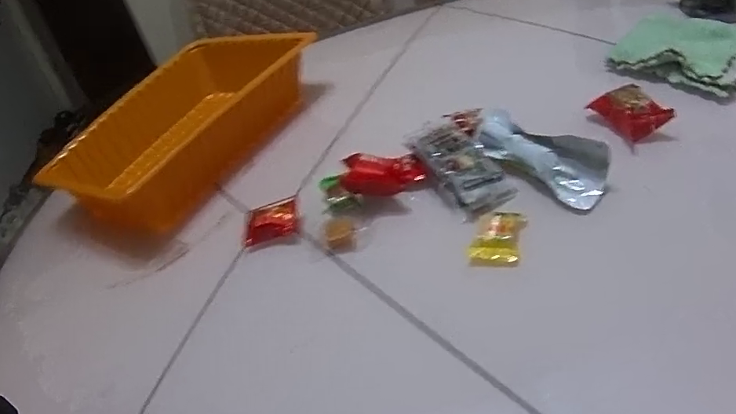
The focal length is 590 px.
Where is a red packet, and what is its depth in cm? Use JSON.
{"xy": [272, 221], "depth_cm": 43.2}
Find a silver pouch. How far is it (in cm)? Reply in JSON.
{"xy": [550, 157], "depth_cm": 39.9}
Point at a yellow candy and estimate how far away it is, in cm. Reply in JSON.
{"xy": [495, 238], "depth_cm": 37.2}
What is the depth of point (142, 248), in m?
0.48
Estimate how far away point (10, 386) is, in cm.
40.6
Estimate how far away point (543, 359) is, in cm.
31.8
